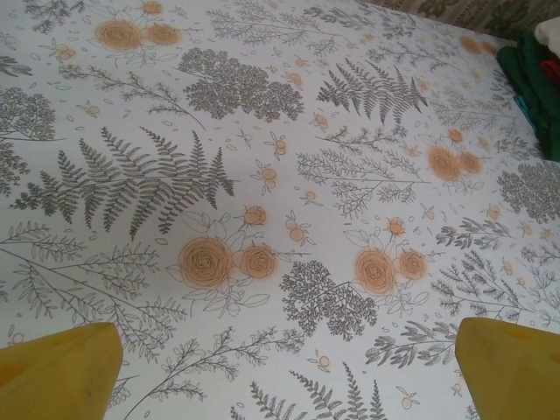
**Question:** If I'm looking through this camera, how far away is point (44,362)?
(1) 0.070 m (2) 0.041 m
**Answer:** (1)

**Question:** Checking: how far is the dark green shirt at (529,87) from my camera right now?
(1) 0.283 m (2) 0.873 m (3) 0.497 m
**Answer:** (3)

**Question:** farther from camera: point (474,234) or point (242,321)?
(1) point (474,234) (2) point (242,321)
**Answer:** (1)

